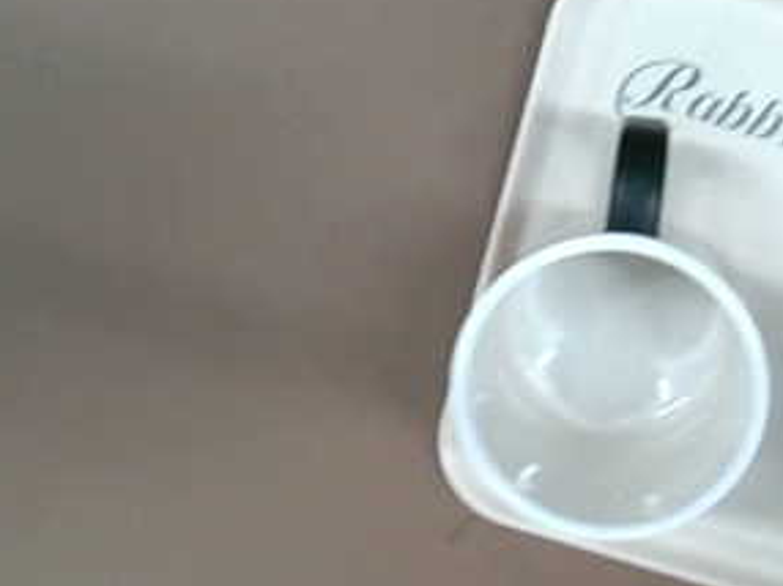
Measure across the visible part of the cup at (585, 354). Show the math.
Real size ≈ 9.2 cm
Edge pixels: (451, 416), (732, 288)
Size in pixels = √((732 - 451)² + (416 - 288)²) = 309 px
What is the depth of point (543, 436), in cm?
39.8
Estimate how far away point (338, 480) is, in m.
0.43
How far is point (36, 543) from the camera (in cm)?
45.3
